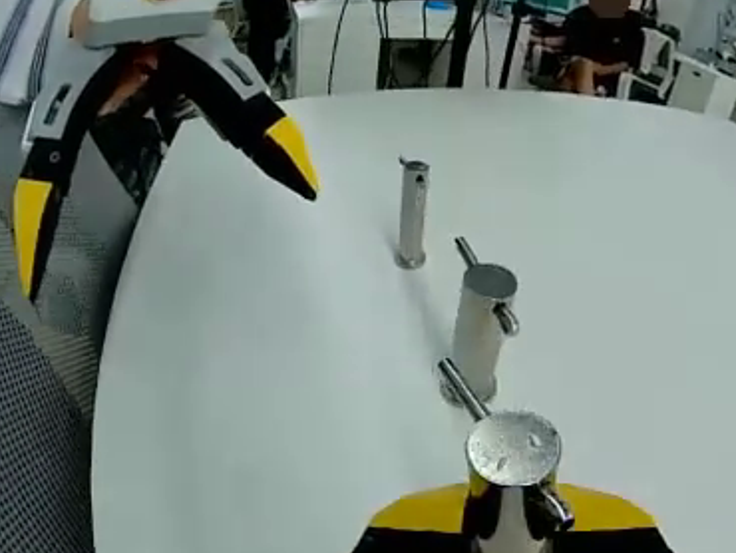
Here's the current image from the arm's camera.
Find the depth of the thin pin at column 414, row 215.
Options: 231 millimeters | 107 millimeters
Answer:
231 millimeters
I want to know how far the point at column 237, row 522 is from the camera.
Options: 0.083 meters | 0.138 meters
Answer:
0.138 meters
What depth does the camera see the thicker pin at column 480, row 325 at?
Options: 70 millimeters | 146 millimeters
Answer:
146 millimeters
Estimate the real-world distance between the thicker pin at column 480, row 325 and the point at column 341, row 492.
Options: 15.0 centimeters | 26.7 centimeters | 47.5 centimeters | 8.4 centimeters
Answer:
8.4 centimeters
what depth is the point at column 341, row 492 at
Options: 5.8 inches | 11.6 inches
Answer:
5.8 inches
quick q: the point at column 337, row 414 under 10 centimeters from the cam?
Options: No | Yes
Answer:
No
